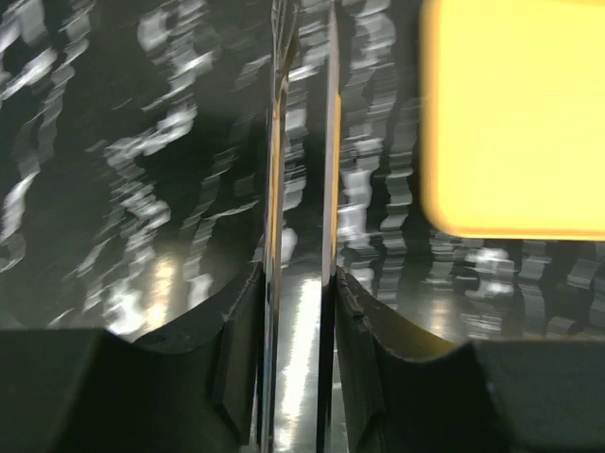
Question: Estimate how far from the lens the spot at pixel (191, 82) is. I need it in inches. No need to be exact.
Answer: Somewhere near 11 in.

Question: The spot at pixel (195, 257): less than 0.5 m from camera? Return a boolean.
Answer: True

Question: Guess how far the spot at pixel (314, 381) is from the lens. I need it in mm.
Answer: Around 297 mm.

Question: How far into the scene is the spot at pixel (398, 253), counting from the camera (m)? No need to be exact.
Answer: 0.31 m from the camera.

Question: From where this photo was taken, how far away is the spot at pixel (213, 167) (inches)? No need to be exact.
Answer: 11 in, roughly.

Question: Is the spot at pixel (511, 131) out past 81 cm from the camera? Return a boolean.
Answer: False

